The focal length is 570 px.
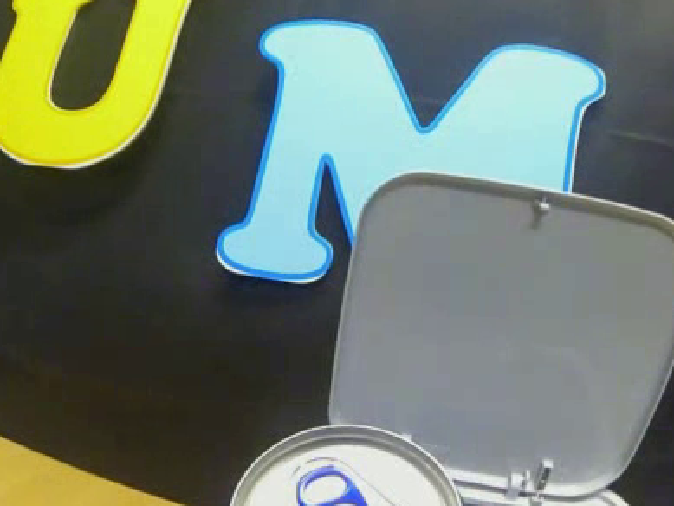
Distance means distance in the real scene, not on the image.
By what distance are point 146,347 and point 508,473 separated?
42.8cm

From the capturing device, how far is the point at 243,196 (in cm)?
54.5

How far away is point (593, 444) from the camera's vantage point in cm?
27.8

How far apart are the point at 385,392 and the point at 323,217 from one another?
10.03 inches

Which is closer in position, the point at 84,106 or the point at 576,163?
the point at 576,163

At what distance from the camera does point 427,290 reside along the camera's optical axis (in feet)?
0.952

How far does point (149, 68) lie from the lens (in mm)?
554

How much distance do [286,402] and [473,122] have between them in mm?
373

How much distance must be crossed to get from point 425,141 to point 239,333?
28.7 centimetres

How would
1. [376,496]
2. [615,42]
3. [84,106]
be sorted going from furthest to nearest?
[84,106], [615,42], [376,496]

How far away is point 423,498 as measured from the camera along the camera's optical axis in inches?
5.02

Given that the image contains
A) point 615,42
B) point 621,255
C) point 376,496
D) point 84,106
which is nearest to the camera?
point 376,496

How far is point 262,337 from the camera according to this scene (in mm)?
550

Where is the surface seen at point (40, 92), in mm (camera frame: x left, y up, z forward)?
(360, 229, 574)

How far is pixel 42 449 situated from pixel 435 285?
63.2 centimetres

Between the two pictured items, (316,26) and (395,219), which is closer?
(395,219)

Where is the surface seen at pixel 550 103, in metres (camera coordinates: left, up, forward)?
(-0.204, 0.168, 0.483)

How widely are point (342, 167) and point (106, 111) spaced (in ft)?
0.925

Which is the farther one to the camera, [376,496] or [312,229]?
[312,229]

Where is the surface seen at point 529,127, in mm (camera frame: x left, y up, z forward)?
(-181, 138, 484)

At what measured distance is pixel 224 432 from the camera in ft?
1.867

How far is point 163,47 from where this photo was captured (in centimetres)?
55.3

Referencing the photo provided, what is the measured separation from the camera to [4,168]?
1.956 feet
